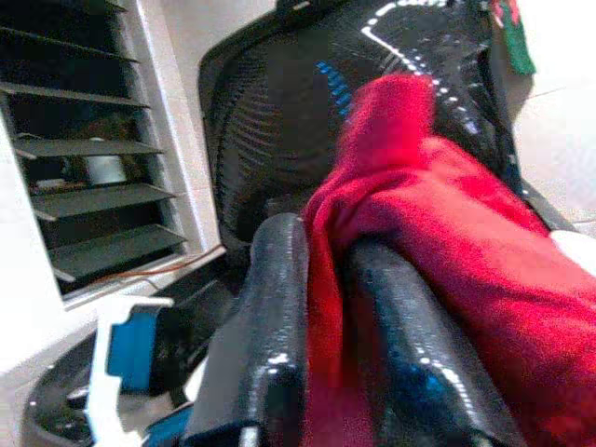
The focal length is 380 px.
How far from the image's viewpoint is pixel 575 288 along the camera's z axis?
66mm

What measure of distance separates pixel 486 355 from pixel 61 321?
100.2cm

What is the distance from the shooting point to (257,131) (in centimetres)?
60.1

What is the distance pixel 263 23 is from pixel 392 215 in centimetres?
62.0

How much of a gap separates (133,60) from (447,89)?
1102 mm

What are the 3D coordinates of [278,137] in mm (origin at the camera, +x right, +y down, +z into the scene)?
(-25, -122, 581)

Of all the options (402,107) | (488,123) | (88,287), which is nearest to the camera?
(402,107)

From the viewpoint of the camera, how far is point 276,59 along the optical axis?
59.2 cm

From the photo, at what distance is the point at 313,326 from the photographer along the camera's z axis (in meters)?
0.084

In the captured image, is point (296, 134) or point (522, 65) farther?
point (522, 65)

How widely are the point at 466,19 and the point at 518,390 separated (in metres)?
0.533

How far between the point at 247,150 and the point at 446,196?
0.554 m

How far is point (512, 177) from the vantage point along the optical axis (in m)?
0.477

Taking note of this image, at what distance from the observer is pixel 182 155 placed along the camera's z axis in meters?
1.236

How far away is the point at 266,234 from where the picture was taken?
3.31 inches

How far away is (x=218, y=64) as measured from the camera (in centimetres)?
66.7

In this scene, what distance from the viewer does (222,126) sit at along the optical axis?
64.6cm

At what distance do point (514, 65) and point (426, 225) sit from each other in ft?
2.521

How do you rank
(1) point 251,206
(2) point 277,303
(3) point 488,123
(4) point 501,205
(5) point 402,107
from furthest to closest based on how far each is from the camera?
1. (1) point 251,206
2. (3) point 488,123
3. (4) point 501,205
4. (5) point 402,107
5. (2) point 277,303

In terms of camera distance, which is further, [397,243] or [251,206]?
[251,206]

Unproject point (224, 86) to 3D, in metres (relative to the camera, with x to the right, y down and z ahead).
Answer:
(-0.120, -0.224, 0.651)

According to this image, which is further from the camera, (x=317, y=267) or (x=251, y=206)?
(x=251, y=206)

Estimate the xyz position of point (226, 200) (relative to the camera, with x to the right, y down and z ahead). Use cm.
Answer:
(-11.8, -2.7, 65.7)
